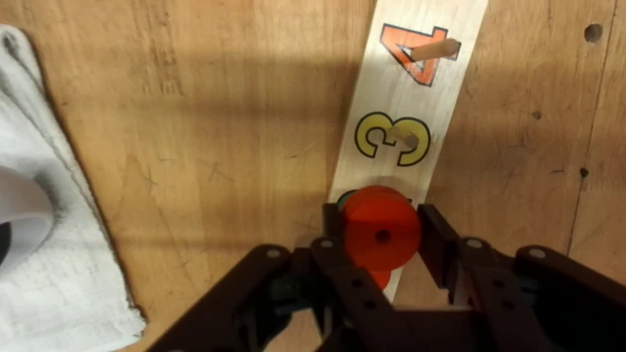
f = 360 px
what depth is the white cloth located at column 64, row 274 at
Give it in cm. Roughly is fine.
Roughly 22 cm

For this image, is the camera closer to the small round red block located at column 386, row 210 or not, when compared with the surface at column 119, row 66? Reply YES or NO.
YES

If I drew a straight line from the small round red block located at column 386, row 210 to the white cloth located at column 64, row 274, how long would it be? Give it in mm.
Roughly 199 mm

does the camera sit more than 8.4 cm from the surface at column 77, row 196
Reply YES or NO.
YES

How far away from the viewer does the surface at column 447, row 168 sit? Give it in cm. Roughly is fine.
Roughly 21 cm

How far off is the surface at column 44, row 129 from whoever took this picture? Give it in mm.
Roughly 193 mm

